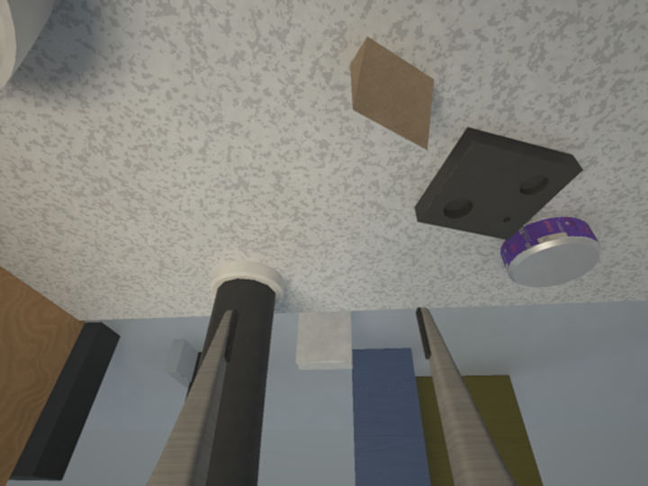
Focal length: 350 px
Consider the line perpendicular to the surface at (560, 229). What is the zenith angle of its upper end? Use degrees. About 90 degrees
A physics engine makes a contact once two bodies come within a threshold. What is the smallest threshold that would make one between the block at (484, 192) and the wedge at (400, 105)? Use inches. About 2 inches
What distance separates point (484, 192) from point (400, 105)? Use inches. About 5 inches
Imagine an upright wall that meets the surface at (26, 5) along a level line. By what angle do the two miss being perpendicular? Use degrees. About 82 degrees
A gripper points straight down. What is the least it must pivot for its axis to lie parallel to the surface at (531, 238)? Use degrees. About 0 degrees
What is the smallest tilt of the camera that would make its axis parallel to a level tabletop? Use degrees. About 39 degrees
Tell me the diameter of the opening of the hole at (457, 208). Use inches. About 1 inch
